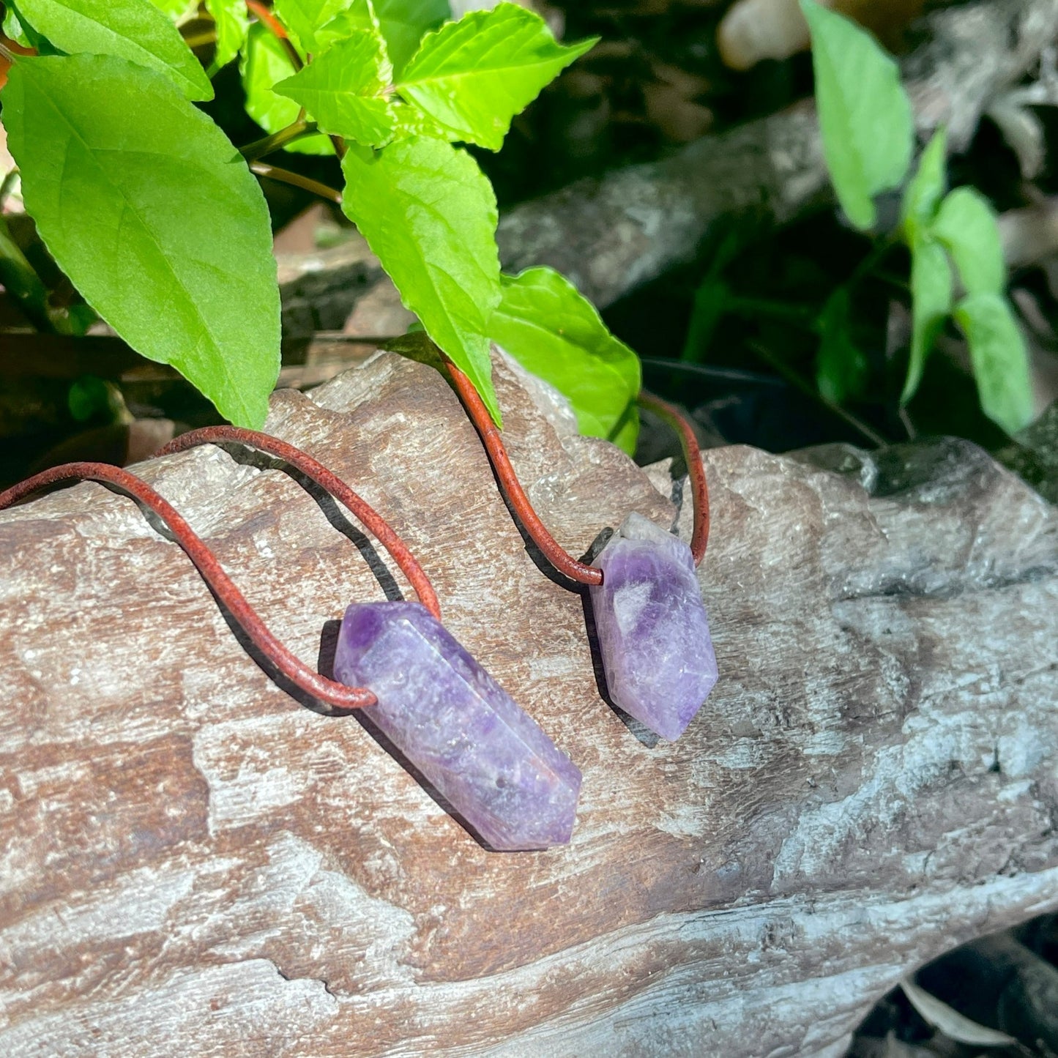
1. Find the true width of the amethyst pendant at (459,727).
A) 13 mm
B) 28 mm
A)
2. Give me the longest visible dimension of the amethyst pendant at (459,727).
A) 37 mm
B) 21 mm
A)
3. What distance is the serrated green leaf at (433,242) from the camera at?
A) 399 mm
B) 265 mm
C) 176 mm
C)
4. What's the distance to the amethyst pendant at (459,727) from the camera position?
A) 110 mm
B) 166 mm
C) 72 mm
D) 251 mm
B)
